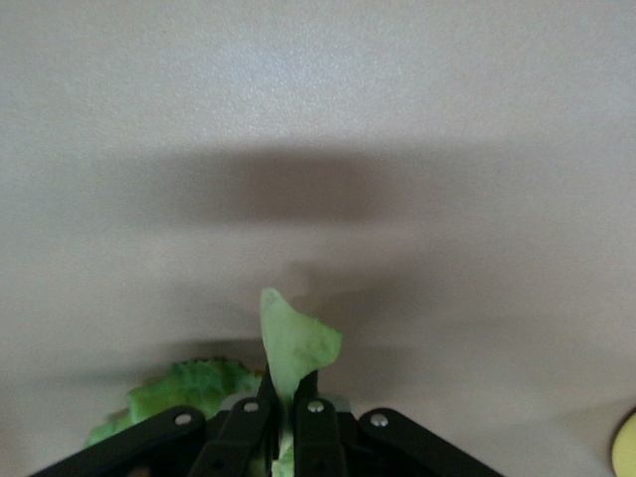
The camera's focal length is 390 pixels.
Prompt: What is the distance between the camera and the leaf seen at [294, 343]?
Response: 14.0cm

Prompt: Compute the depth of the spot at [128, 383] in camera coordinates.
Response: 17.2cm

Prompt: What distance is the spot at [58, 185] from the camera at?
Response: 15.0cm

